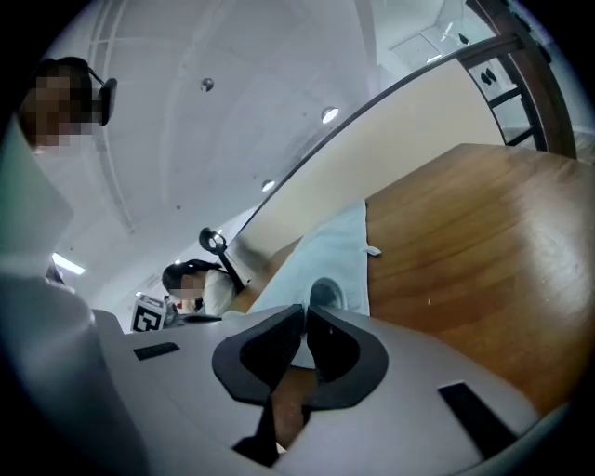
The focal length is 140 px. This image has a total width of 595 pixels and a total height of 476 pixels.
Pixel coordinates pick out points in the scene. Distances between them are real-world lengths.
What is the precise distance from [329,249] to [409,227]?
180 mm

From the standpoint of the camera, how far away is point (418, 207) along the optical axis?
0.208 metres

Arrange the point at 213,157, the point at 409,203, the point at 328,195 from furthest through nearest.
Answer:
the point at 213,157
the point at 328,195
the point at 409,203

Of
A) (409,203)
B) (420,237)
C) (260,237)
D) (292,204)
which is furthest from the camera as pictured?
(260,237)

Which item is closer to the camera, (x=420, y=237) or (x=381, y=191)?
(x=420, y=237)

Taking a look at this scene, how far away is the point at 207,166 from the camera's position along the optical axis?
3.162 meters

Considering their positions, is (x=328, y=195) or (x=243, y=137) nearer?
(x=328, y=195)

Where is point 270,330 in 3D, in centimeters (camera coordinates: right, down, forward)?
(-1.8, 5.3, 6.8)

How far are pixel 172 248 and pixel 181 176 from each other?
7.777ft

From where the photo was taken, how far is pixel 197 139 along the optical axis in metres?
2.276

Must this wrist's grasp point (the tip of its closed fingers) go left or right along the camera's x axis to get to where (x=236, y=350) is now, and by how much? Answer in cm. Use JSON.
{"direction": "left", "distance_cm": 2.2}

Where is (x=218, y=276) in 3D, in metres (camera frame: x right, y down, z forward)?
(-0.498, 0.238, 0.731)

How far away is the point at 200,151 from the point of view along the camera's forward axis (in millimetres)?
2588

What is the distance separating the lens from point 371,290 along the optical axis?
15.2 centimetres

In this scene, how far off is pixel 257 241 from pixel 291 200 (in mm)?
414

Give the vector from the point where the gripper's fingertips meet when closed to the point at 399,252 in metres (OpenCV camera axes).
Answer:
(0.137, -0.031, 0.061)

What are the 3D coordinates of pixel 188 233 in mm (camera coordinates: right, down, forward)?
(-3742, -72, 3823)

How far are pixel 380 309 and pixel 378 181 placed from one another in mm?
452

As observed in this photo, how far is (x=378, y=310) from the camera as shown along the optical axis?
0.123 meters

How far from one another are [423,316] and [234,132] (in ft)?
13.549

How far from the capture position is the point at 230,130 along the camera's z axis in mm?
2632

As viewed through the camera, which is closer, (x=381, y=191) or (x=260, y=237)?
(x=381, y=191)

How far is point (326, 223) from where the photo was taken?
550 millimetres

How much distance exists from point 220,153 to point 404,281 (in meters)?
4.366

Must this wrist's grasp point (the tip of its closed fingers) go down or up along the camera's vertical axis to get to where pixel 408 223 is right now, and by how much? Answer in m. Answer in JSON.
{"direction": "up", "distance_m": 0.074}

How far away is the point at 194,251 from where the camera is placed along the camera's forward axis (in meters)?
4.040

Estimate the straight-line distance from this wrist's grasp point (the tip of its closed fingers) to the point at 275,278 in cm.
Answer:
32.9
